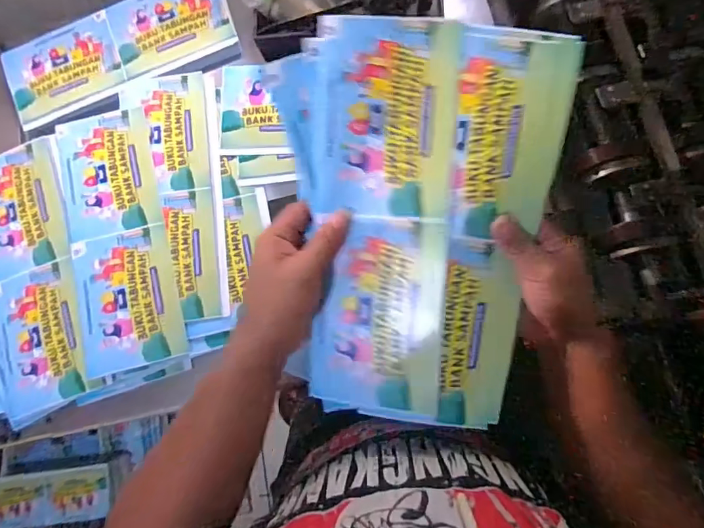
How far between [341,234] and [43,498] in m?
1.203

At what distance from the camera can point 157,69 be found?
0.598 meters

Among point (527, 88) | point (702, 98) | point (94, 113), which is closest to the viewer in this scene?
point (527, 88)

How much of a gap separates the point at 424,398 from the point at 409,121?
217mm

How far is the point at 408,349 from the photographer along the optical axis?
0.373 metres

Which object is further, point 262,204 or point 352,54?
point 262,204

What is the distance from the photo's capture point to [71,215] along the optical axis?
1.797 feet

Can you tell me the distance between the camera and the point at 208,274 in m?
0.543

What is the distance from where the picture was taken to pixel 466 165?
13.85 inches

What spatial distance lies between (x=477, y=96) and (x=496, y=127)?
0.090 ft

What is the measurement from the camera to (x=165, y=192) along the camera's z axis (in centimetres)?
56.0

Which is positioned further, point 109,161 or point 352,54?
point 109,161

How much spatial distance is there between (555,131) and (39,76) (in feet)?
2.117

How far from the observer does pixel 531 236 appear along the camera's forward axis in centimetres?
35.8

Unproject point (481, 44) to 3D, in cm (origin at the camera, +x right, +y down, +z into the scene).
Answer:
(9.8, -16.4, 34.0)

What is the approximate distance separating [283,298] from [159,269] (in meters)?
0.249

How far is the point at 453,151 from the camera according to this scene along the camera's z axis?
0.352m

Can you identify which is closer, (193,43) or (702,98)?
(702,98)

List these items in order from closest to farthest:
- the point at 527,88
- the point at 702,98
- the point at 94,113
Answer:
the point at 527,88 → the point at 702,98 → the point at 94,113

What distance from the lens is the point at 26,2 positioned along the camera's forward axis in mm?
837

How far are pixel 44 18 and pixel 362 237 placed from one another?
2.870 ft

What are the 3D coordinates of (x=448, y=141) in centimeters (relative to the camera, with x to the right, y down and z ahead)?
(7.4, -9.4, 35.2)

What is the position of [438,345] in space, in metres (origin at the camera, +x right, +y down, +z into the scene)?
(0.068, 0.063, 0.366)
